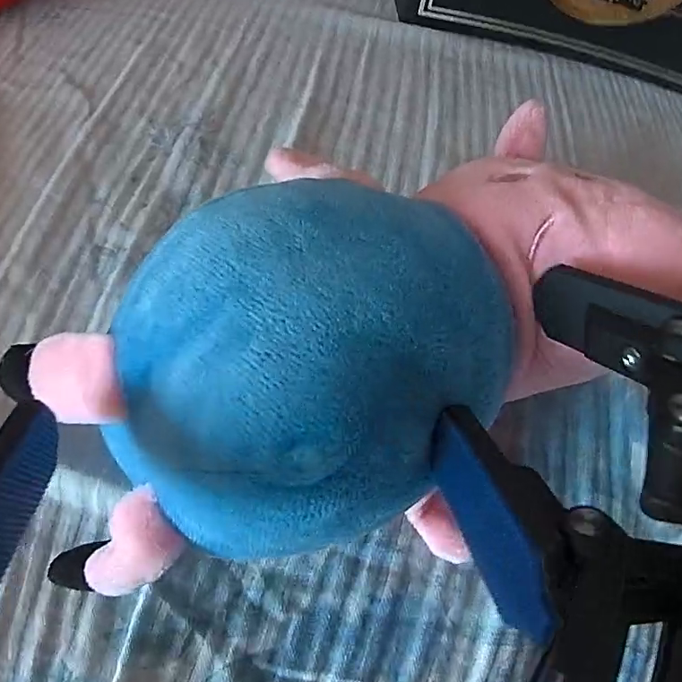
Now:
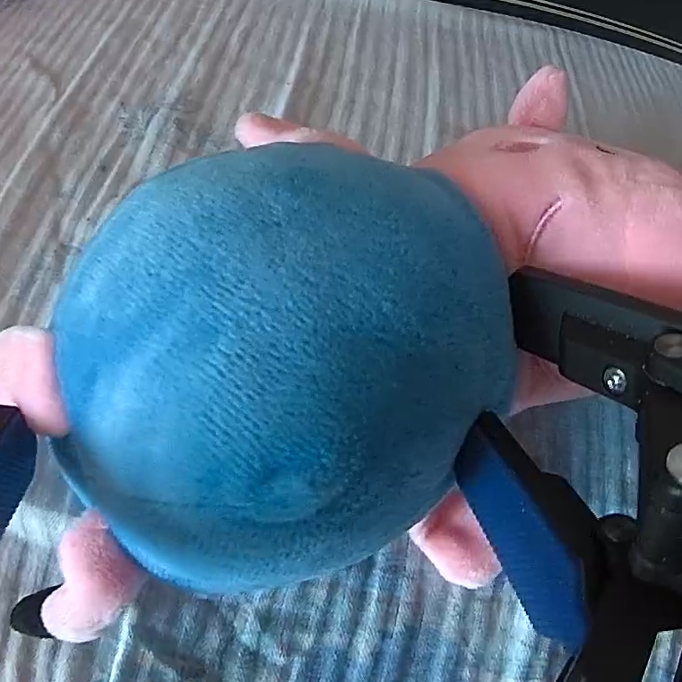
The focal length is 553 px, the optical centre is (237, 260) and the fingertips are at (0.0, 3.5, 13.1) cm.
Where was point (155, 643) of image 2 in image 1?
[171, 596]
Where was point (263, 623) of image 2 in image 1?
[268, 581]
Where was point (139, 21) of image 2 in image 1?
[165, 43]
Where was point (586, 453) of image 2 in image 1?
[562, 446]
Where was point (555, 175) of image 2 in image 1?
[543, 198]
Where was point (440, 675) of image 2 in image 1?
[421, 638]
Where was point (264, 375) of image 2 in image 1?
[286, 369]
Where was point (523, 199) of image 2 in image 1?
[517, 218]
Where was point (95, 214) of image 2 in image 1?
[127, 220]
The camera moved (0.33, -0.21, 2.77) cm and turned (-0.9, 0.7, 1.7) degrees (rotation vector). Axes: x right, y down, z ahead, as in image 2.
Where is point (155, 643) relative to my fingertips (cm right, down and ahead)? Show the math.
Same point in image 1: (171, 596)
Lens distortion: too large to triangulate
Depth ≈ 12.7 cm
Right of the camera ≈ -2.3 cm
Down from the camera ≈ 10.8 cm
From the fingertips = (right, down, depth) − fingertips = (-2.3, 10.8, 12.7) − (0.0, 3.5, 13.1) = (-2.3, 7.3, -0.4) cm
Would closing now pinch that exact spot? no
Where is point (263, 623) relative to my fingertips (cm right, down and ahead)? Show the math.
Same point in image 1: (268, 581)
Lens distortion: too large to triangulate
Depth ≈ 13.2 cm
Right of the camera ≈ 0.7 cm
Down from the camera ≈ 10.3 cm
From the fingertips = (right, down, depth) − fingertips = (0.7, 10.3, 13.2) − (0.0, 3.5, 13.1) = (0.7, 6.8, 0.1) cm
Would closing now pinch that exact spot? no
